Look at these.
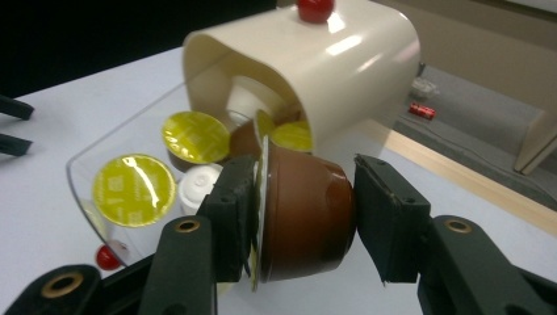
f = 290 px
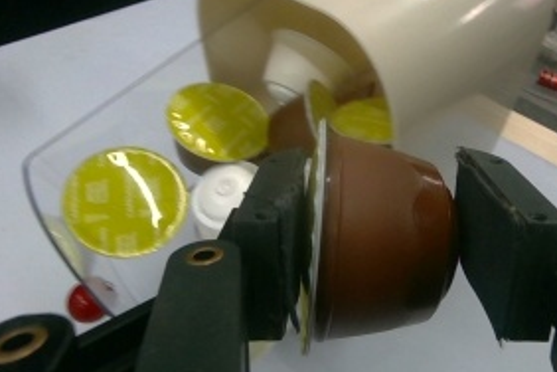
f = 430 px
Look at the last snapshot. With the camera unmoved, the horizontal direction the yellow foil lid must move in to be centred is right.
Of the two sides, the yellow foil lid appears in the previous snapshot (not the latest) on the left.
